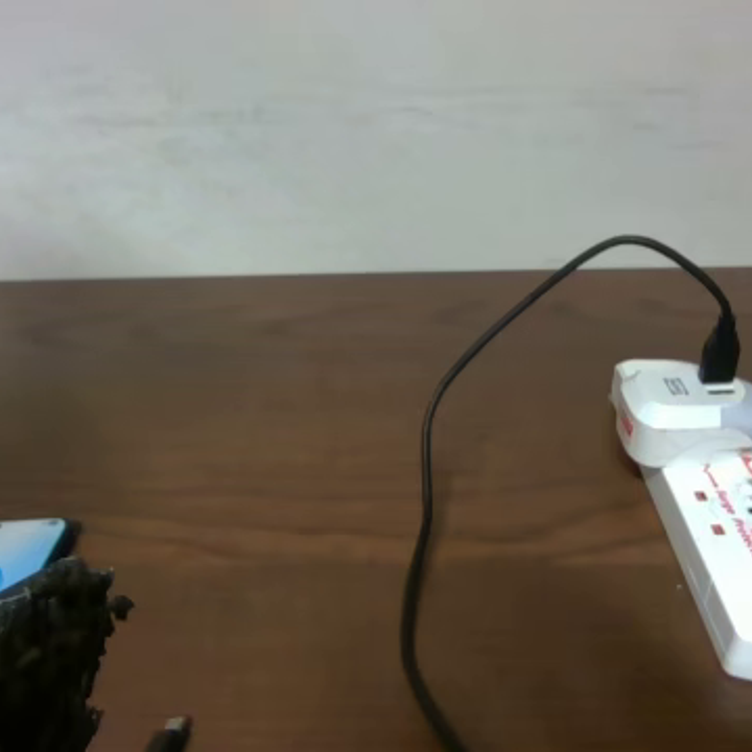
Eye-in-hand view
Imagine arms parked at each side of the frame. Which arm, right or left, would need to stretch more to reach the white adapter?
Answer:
Left.
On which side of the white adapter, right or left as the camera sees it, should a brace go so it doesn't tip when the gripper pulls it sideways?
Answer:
Left.
